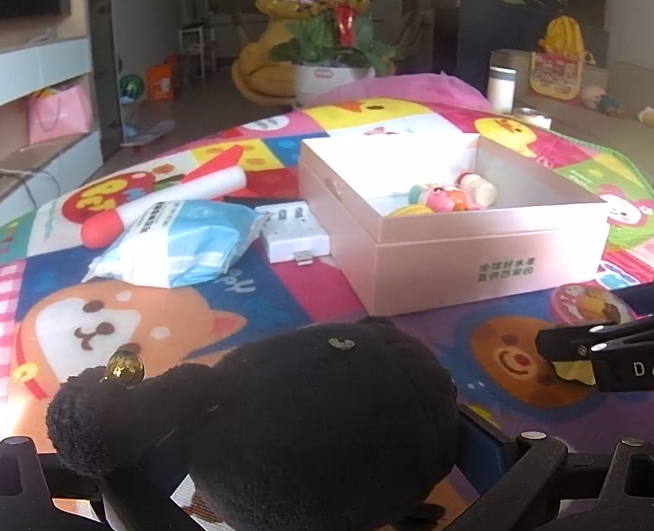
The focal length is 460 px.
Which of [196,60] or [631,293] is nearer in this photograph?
[631,293]

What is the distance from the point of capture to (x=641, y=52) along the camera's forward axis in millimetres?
1867

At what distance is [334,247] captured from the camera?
0.347 m

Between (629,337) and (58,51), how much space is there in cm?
229.9

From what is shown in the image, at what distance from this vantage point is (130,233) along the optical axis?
30.6 centimetres

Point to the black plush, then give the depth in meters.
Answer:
(316,423), 0.103 meters

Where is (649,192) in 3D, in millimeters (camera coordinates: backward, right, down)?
(-573, 490, -121)

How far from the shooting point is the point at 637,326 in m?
0.158

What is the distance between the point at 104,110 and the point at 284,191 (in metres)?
2.370

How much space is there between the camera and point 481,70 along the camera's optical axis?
2.218 m

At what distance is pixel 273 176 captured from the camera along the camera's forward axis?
1.716 feet

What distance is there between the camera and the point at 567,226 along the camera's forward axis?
0.297m

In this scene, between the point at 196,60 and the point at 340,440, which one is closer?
the point at 340,440

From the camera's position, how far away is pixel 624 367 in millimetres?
154

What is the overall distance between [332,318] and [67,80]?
232.2 cm

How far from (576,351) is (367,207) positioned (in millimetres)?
146

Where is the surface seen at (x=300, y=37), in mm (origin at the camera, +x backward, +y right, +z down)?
(-1283, -79, -695)

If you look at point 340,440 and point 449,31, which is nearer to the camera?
point 340,440
